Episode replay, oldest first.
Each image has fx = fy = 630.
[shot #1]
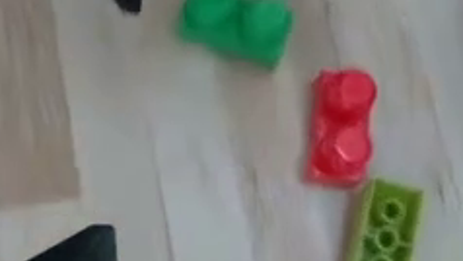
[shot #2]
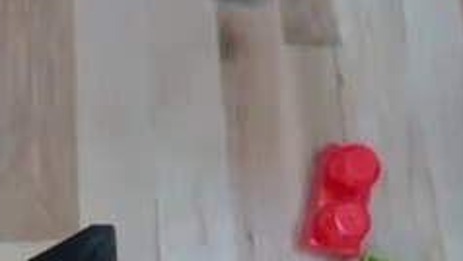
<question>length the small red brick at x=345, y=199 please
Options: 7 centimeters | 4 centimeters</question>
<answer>7 centimeters</answer>
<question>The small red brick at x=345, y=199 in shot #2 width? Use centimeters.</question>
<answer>4 centimeters</answer>
